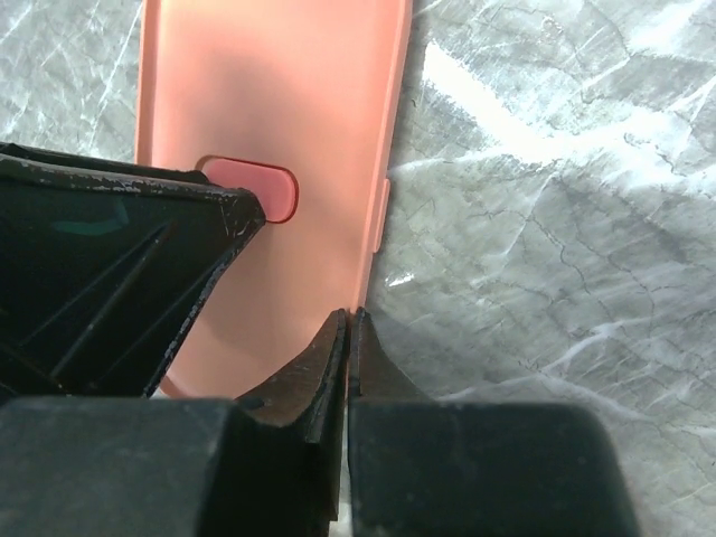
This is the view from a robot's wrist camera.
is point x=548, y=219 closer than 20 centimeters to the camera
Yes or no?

Yes.

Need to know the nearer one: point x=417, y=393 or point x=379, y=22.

Point x=417, y=393, I think.

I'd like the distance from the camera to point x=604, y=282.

It's 12.6 centimeters away.

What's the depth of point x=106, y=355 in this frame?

10.2 centimeters, roughly.

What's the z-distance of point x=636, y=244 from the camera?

12.1 centimeters.

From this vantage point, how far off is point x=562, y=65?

About 12.2 centimeters.

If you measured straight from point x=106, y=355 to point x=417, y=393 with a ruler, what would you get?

They're about 7.3 centimeters apart.

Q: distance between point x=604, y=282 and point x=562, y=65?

I get 6.2 centimeters.

